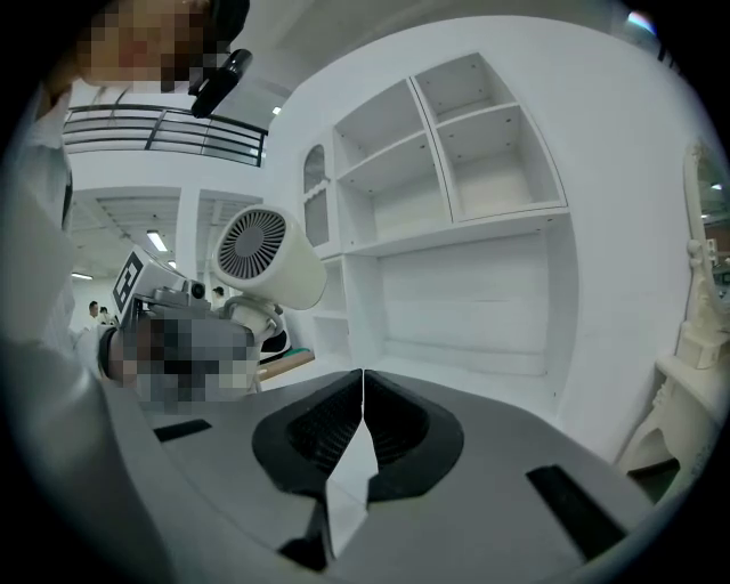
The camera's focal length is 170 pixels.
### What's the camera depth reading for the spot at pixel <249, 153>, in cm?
182.2 centimetres

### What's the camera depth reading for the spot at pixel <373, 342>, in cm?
77.3 centimetres

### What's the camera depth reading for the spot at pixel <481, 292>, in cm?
56.6 centimetres

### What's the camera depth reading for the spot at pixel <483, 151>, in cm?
44.2 centimetres

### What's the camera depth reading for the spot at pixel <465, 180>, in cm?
54.0 centimetres

